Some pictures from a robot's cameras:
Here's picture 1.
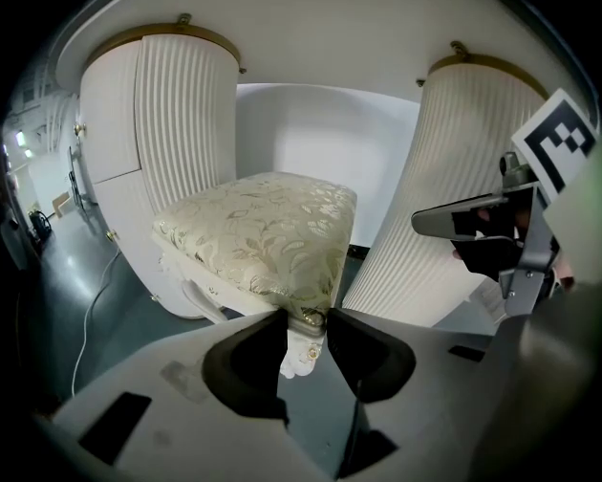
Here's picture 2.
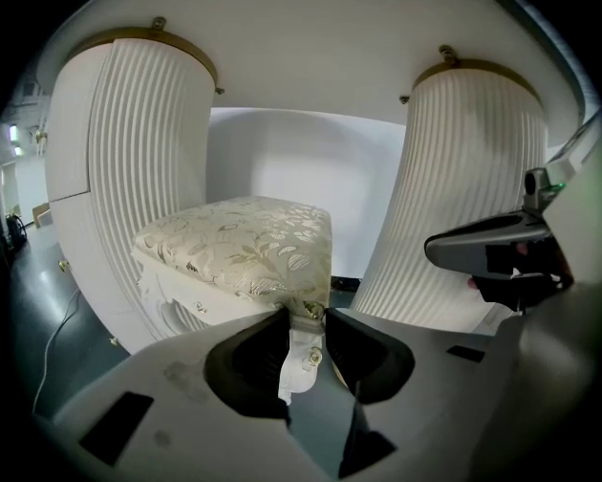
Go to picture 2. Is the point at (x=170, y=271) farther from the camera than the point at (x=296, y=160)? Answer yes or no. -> no
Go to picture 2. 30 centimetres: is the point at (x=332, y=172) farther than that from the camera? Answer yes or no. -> yes
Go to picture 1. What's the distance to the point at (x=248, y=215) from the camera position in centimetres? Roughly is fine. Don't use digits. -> thirteen centimetres
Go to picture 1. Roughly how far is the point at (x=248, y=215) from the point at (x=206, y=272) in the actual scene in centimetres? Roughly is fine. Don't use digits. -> six centimetres
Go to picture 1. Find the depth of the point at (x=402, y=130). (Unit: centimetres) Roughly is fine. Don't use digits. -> thirty-four centimetres
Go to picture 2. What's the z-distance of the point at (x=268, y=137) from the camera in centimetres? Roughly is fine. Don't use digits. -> forty-three centimetres
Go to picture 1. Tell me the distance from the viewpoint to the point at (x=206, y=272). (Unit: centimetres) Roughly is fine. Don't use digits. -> eleven centimetres
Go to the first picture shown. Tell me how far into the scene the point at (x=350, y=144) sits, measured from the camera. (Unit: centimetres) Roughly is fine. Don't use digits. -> forty-one centimetres
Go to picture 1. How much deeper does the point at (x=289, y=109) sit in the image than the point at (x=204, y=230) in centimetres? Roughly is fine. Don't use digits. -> twenty-five centimetres
